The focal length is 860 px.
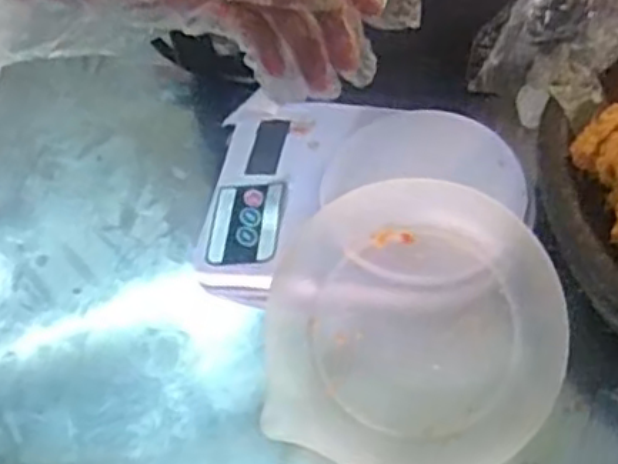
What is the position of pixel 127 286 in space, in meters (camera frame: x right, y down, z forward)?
(-0.109, 0.032, 0.535)

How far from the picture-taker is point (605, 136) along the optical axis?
0.465 meters

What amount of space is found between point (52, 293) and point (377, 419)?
21.4 centimetres

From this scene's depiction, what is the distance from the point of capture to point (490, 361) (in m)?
0.466

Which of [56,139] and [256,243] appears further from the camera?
[56,139]

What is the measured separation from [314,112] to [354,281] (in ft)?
0.432

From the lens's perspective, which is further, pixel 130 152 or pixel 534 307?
pixel 130 152

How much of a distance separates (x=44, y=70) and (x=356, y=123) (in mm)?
223

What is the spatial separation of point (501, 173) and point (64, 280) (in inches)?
10.91

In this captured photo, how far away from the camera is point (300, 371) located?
48.3 centimetres

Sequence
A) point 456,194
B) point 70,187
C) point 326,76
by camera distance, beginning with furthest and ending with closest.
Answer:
point 70,187, point 456,194, point 326,76

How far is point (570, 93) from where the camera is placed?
1.653 feet

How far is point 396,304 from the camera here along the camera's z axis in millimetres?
498

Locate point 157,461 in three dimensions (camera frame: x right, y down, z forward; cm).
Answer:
(-8.2, 12.5, 49.3)

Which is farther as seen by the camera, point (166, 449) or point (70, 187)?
point (70, 187)

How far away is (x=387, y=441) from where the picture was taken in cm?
47.1

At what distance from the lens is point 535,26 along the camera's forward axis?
1.684 feet

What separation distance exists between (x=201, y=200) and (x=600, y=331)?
0.262m

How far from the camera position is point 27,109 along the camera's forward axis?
0.600m

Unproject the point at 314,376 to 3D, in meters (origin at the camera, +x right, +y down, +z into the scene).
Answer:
(0.004, 0.079, 0.484)

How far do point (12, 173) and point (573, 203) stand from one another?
14.65 inches

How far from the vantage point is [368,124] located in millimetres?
553

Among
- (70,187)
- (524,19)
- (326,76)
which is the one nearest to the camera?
(326,76)
